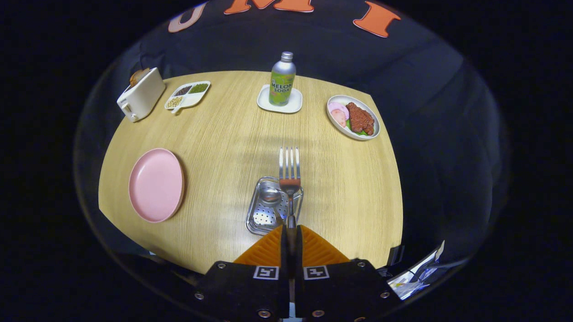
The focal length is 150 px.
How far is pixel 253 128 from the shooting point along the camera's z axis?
0.377m

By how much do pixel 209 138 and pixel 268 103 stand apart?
8.35 inches

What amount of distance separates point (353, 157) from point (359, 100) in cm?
26.9

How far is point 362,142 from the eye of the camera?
39.5 cm

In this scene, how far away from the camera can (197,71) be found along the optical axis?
577mm

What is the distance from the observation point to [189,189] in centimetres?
28.5

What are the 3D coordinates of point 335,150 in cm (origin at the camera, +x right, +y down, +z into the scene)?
(12.5, -3.0, 37.0)

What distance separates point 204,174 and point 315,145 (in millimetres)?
281

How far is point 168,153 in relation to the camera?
0.285 m

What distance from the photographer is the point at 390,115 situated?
23.51 inches

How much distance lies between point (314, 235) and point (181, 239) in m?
0.317

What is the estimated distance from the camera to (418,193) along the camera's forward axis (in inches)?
14.41

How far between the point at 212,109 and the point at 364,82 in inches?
27.04

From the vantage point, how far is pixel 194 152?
326 mm

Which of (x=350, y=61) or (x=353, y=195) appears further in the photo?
(x=350, y=61)

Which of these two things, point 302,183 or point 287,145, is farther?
point 287,145

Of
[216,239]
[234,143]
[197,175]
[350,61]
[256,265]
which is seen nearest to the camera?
[256,265]

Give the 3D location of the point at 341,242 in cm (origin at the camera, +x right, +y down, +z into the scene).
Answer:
(12.0, 20.4, 26.5)

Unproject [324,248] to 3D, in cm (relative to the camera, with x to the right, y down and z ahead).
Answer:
(2.7, 7.3, 8.9)

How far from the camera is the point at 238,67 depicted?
57.9 cm

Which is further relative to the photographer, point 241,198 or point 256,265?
point 241,198

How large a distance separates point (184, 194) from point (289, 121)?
0.344 meters

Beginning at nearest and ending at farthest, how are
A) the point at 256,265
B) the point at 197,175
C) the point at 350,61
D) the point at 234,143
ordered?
the point at 256,265, the point at 197,175, the point at 234,143, the point at 350,61
